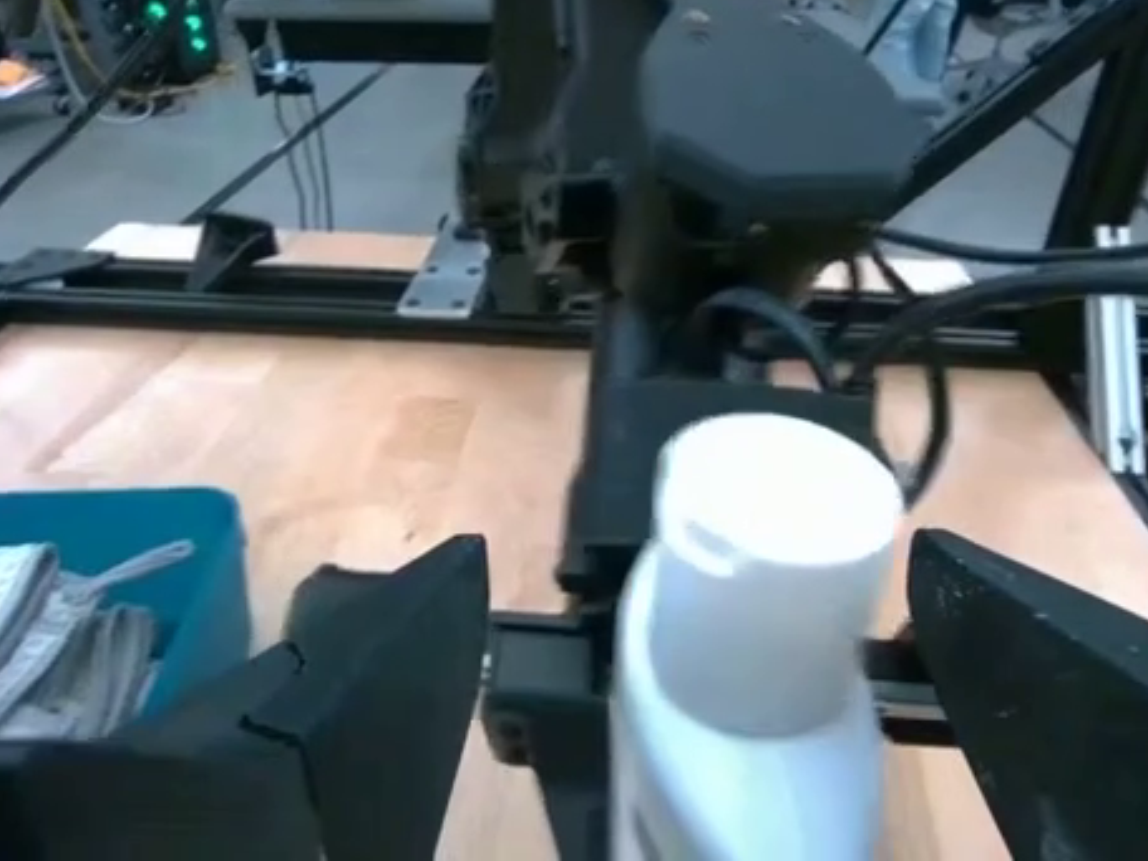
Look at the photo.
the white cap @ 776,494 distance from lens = 92 millimeters
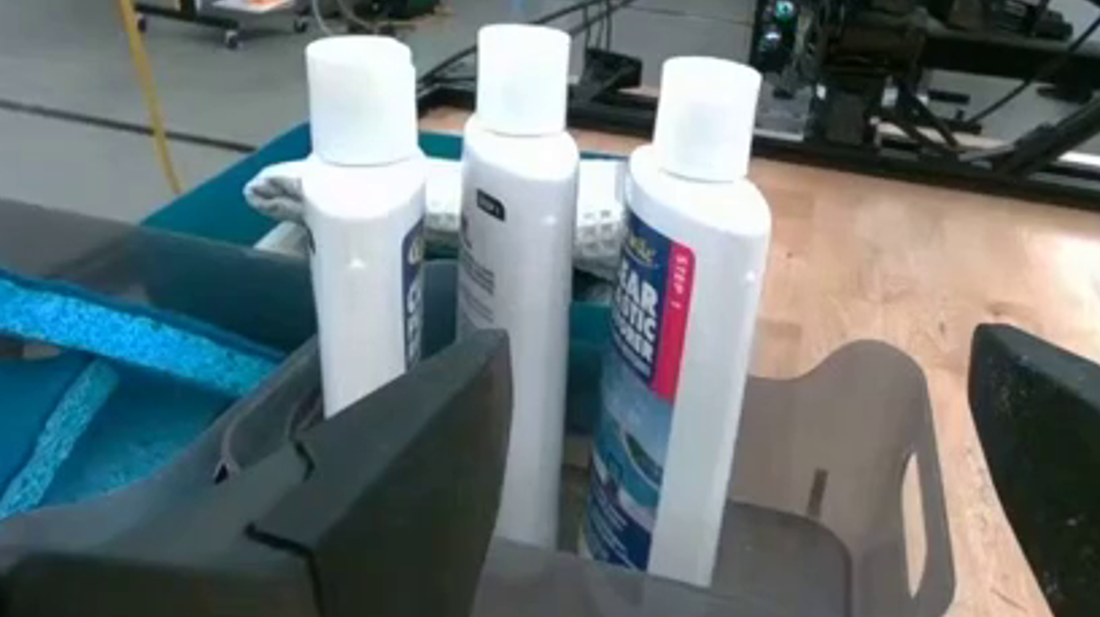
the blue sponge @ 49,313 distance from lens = 268 millimeters
